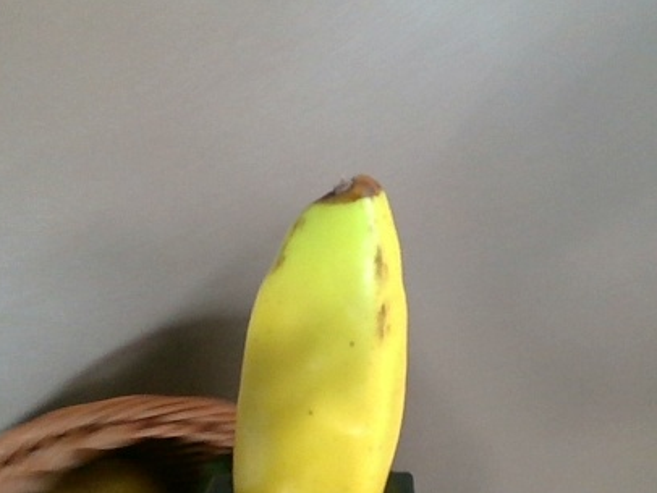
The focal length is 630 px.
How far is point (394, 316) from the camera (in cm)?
14.0
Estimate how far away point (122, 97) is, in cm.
28.1
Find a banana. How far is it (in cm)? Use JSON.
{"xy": [321, 403], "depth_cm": 13.3}
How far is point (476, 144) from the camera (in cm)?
29.8
